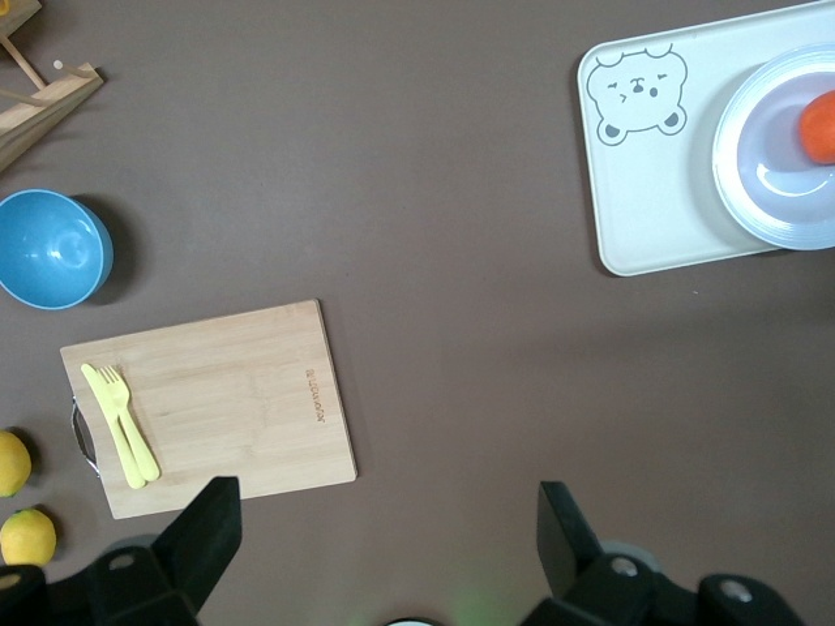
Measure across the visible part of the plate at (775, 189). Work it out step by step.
Physical size ≈ 20.7 cm
Opposite edges: (773, 60), (773, 244)
Size in pixels = 244 − 60 = 184 px
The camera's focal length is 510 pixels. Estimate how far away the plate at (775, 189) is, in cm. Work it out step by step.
Distance = focal length × physical size ÷ size in pixels = 510 × 20.7 ÷ 184 = 57.4 cm
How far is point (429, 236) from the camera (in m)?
0.611
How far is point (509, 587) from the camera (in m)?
0.689
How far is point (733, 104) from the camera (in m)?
0.574
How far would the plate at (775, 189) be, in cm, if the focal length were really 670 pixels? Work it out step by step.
Distance = focal length × physical size ÷ size in pixels = 670 × 20.7 ÷ 184 = 75.4 cm
